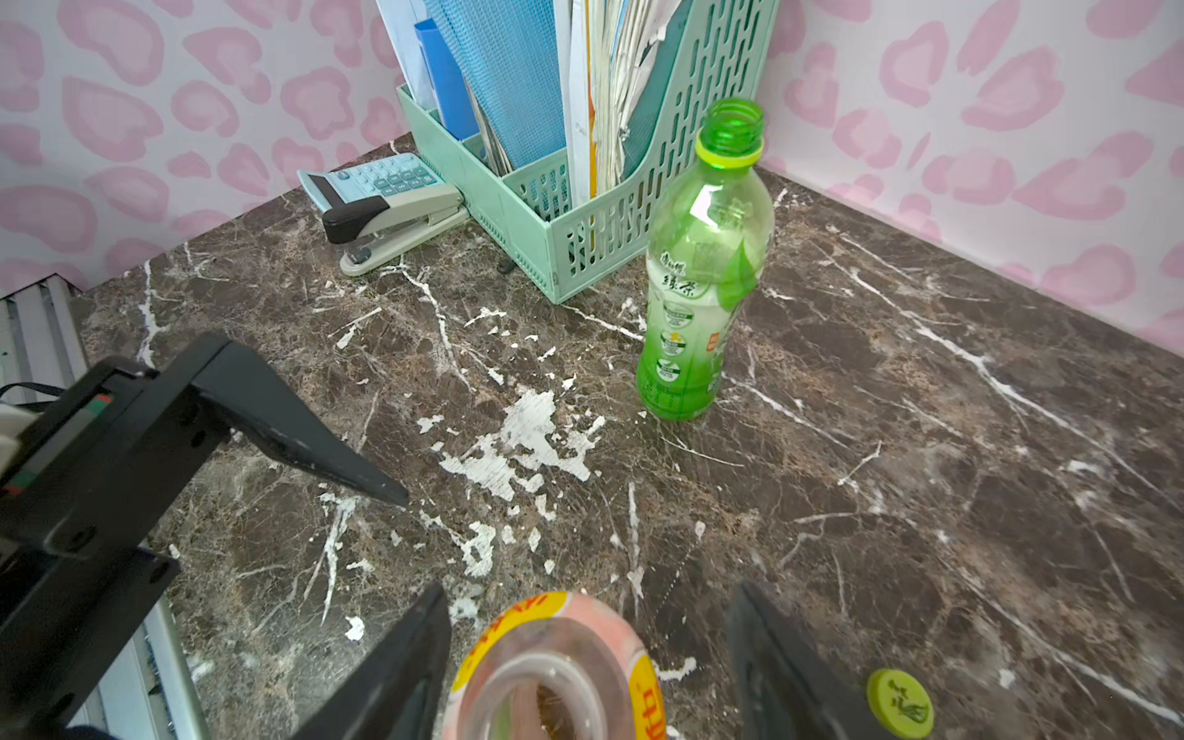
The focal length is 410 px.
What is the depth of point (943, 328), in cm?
39.0
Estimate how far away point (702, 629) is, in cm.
27.0
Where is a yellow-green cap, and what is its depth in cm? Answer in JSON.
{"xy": [898, 697], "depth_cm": 23.8}
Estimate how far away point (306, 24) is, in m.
0.513
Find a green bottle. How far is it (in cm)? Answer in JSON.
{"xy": [713, 217], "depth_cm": 20.5}
